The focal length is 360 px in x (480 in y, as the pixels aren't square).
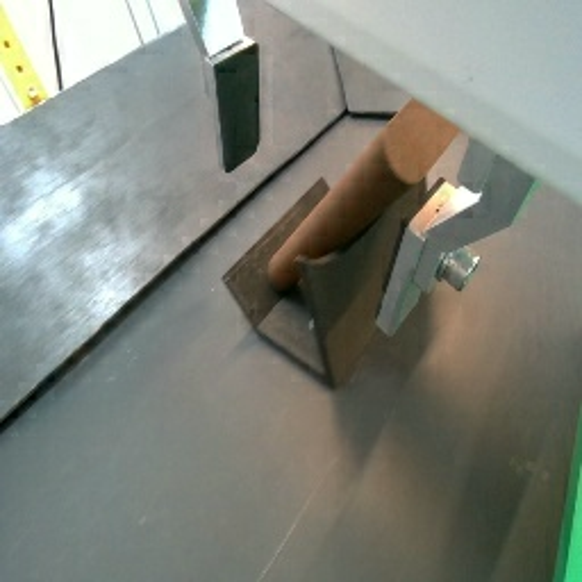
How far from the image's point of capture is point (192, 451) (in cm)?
22.8

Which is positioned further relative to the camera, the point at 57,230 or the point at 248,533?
the point at 57,230

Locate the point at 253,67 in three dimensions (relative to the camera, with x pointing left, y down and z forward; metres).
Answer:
(0.013, -0.070, 0.146)

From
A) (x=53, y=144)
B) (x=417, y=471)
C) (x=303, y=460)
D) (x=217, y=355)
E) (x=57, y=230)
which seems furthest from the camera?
(x=53, y=144)

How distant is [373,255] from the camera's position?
0.725ft

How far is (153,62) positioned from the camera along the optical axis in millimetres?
433

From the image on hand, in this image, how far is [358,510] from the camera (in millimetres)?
175

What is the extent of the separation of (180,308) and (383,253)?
7.66 inches

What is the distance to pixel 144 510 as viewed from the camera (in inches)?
8.36

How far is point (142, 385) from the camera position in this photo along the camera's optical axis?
0.932ft

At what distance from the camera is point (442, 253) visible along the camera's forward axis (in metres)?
0.10

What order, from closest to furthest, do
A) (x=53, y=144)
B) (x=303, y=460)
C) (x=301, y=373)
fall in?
(x=303, y=460) < (x=301, y=373) < (x=53, y=144)

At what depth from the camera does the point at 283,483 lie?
19.6 centimetres

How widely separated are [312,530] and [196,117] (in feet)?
1.23

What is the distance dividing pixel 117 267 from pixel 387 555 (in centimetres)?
31.2

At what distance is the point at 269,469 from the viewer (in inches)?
8.03

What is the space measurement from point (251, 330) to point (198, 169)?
0.647 ft

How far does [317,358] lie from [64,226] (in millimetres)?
282

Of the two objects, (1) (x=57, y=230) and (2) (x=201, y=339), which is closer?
(2) (x=201, y=339)

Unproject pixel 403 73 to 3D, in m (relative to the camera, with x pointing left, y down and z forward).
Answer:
(-0.024, -0.034, 0.072)

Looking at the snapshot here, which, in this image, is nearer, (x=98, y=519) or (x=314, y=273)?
(x=314, y=273)

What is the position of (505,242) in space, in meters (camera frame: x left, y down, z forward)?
(-0.160, -0.028, 0.256)

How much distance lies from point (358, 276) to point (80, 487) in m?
0.21
